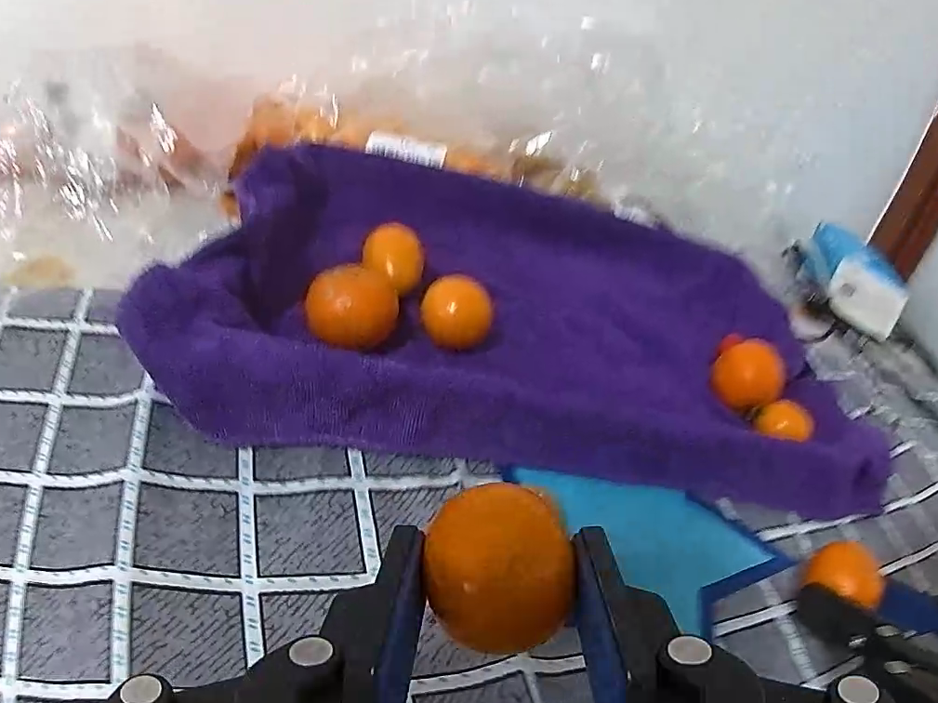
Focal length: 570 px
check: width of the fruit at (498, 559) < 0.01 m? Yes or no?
no

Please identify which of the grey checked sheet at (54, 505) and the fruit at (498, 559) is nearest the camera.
the fruit

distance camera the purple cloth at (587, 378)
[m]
0.288 m

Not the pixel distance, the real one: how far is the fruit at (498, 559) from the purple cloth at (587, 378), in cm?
19.6 cm

